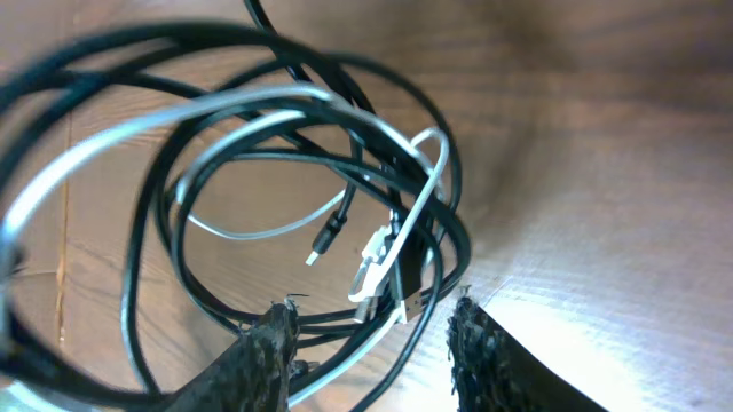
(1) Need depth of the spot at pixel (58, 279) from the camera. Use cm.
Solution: The camera is 77.0 cm from the spot at pixel (58, 279).
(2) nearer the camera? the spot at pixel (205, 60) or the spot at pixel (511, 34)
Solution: The spot at pixel (511, 34) is the nearer one.
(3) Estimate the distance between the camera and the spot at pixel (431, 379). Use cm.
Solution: The spot at pixel (431, 379) sits about 25.3 cm away.
